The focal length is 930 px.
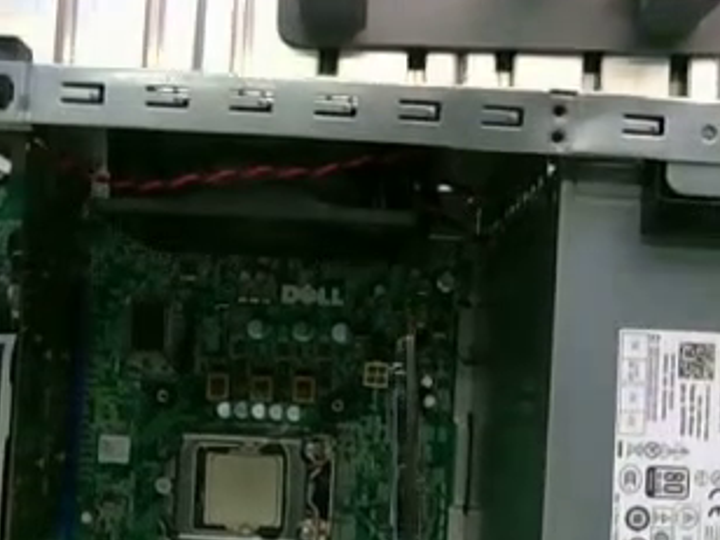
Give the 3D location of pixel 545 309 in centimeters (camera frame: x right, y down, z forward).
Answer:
(5.4, 1.2, 27.2)

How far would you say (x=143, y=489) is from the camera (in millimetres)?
388

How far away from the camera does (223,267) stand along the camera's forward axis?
400 millimetres

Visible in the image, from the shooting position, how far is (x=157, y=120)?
9.70 inches

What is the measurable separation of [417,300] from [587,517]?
162mm

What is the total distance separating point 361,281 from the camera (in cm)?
40.1

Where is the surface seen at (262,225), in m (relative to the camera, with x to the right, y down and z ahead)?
(-0.030, -0.013, 0.292)

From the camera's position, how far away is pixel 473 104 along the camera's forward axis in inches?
9.82

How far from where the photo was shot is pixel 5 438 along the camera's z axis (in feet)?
1.047

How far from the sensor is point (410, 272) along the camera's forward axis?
402 mm

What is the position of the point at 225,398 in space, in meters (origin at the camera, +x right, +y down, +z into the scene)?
(-0.057, 0.055, 0.391)

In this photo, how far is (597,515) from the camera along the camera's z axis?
0.253m

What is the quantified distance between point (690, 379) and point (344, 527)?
0.182 m

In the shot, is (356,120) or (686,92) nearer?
(356,120)

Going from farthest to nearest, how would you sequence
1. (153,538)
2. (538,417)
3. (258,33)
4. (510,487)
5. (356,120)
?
(258,33) > (153,538) > (510,487) > (538,417) > (356,120)

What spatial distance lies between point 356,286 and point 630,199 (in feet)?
0.527

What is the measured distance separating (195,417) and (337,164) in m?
0.175

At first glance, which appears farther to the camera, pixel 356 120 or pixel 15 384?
pixel 15 384

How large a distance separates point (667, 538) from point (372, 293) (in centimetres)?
18.0

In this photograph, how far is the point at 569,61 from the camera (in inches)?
16.78

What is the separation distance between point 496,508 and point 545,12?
223 millimetres

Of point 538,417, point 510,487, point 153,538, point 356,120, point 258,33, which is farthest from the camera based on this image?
point 258,33

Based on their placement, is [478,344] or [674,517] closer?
[674,517]
